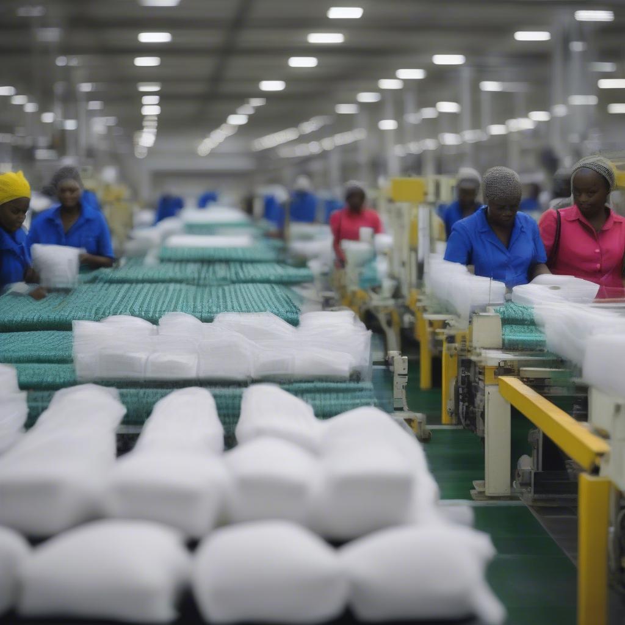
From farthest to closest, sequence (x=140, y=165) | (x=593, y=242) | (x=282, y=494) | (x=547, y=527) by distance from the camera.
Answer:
(x=140, y=165) > (x=593, y=242) > (x=547, y=527) > (x=282, y=494)

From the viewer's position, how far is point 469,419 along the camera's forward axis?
464 cm

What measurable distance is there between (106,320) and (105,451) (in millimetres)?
1343

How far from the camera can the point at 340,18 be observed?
543 inches

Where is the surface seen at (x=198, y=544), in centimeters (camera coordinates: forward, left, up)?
(201, 26, -53)

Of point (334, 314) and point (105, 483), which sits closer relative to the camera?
point (105, 483)

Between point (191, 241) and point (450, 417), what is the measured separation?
3429 millimetres

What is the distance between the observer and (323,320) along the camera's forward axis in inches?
138

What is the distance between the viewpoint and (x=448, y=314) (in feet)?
16.7

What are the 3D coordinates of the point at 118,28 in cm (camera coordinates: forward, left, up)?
(1430, 313, 458)

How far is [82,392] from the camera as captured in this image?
8.45 feet

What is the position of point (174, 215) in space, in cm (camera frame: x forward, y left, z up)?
(1753, 272, 191)

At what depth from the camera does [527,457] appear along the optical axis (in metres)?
4.20

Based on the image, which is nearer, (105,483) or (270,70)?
(105,483)

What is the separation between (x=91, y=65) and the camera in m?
17.7

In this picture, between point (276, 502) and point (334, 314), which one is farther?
point (334, 314)

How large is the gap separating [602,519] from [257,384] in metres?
1.07

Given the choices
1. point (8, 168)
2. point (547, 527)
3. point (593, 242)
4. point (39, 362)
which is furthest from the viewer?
point (8, 168)

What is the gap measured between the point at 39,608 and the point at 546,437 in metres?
2.78

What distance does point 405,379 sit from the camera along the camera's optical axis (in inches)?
150

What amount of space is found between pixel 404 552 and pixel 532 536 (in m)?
2.22

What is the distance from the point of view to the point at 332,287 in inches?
345

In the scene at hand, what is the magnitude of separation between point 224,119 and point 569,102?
57.6 ft
